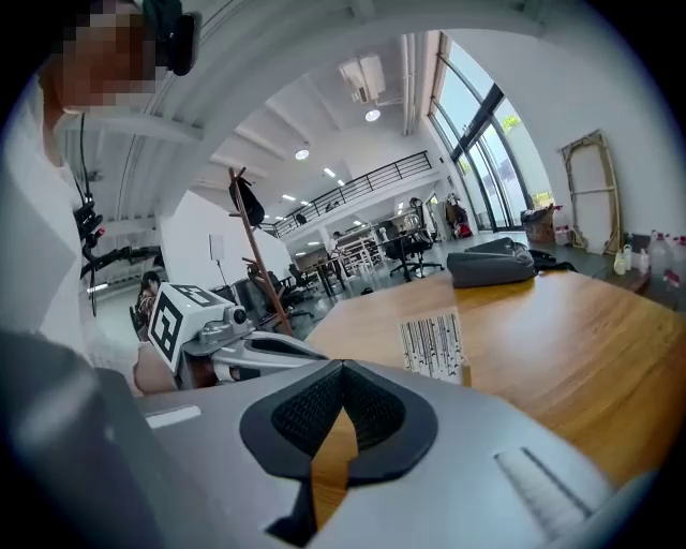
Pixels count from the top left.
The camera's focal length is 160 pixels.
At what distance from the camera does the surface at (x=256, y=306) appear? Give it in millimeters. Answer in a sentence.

The distance between the lens and the surface at (x=256, y=306) is 3070 mm.

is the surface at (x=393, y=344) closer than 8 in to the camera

no

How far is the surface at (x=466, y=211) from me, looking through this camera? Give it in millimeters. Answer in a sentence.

The estimated depth of the surface at (x=466, y=211) from the camera is 4257 mm.

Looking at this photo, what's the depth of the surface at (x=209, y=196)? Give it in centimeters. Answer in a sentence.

The surface at (x=209, y=196) is at a depth of 397.2 cm.

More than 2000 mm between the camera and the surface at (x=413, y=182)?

yes

